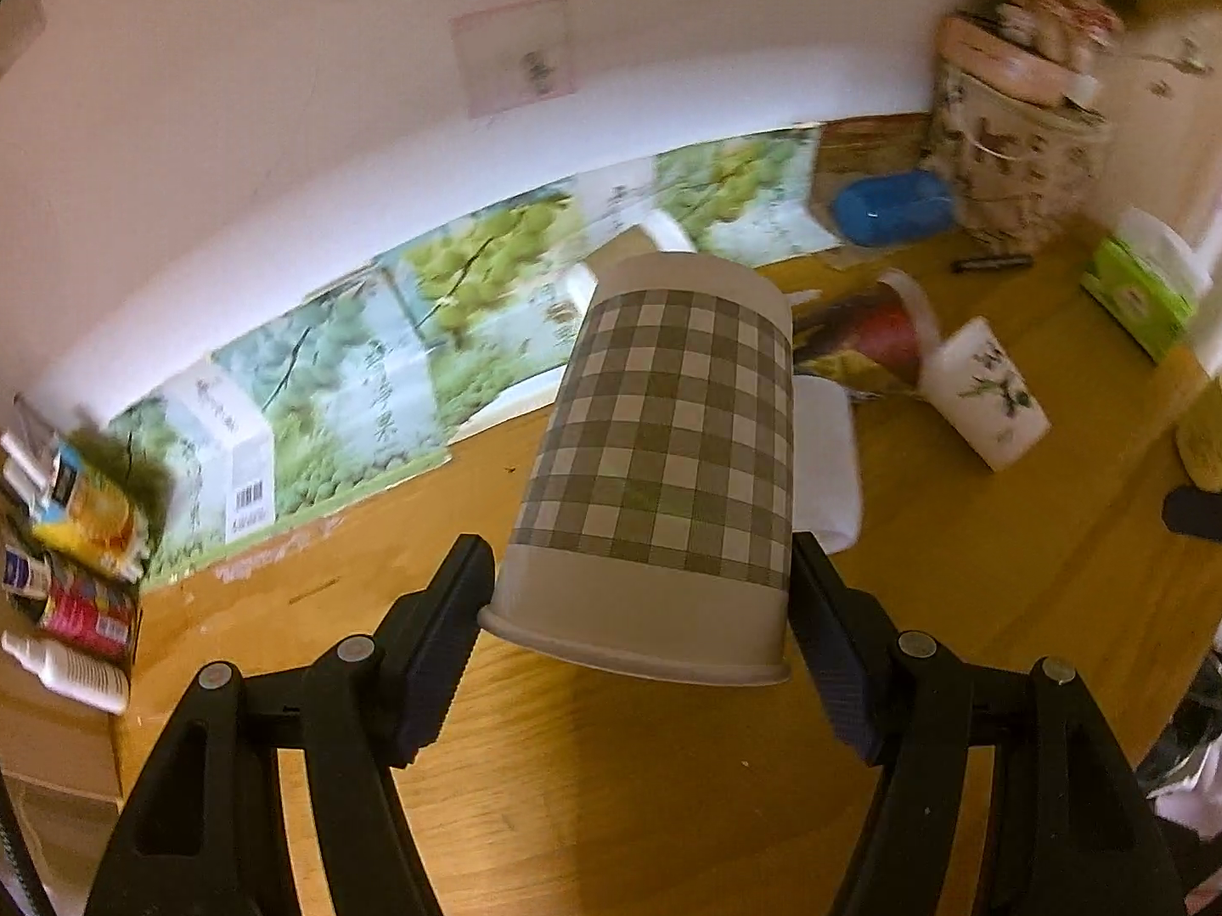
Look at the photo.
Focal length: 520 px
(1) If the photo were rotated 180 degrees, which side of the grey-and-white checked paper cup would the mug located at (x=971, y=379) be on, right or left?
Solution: left
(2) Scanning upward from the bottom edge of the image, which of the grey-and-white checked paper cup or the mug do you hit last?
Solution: the mug
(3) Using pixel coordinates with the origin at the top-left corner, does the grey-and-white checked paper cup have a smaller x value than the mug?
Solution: yes
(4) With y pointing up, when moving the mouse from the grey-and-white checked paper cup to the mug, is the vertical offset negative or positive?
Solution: positive
